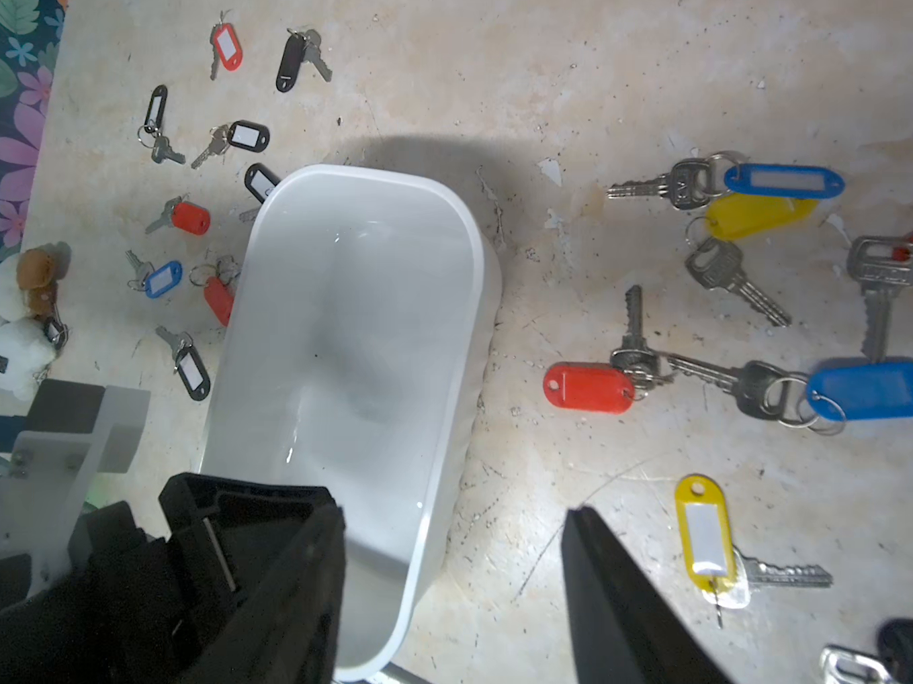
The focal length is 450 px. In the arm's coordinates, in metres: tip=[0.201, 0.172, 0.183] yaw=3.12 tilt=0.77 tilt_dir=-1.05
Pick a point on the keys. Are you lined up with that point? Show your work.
Keys: at (589, 387)
Spot straight below the gripper: (578, 430)
Error right in the picture ≈ 0.008 m
Error up in the picture ≈ 0.022 m
Picture right, in the arm's axes = (cos(yaw), sin(yaw)) = (cos(3.12), sin(3.12)) = (-1.000, 0.022)
Picture up, in the arm's axes = (-sin(yaw), cos(yaw)) = (-0.022, -1.000)
Move = error right · picture right + error up · picture up = 0.008 · (-1.000, 0.022) + 0.022 · (-0.022, -1.000) = (-0.008, -0.022) m
Goal = tip + move = (0.201, 0.172) + (-0.008, -0.022) = (0.193, 0.150) m
Distance to move = √((-0.008)² + (-0.022)²) = 0.023 m
Lined up (within 0.02 m)? 0.023 ≥ 0.02, so no
